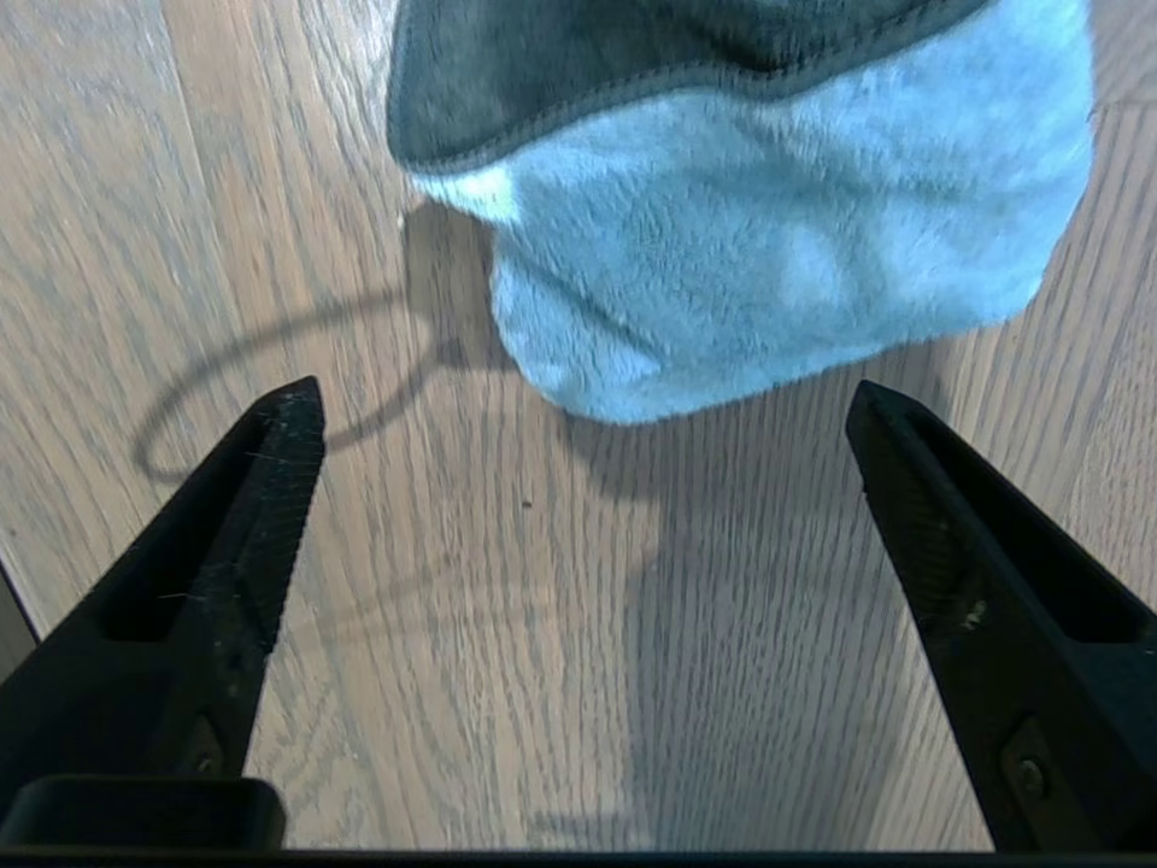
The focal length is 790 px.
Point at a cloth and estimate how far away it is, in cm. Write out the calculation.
Position in the image: (775, 242)
Edge pixels: (463, 212), (1073, 212)
Size in pixels = 1073 − 463 = 610 px
Physical size ≈ 12.2 cm
Distance from the camera = focal length × physical size ÷ size in pixels = 790 × 12.2 ÷ 610 = 15.8 cm
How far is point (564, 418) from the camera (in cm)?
24.3
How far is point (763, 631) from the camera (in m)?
0.28
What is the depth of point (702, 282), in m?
0.17
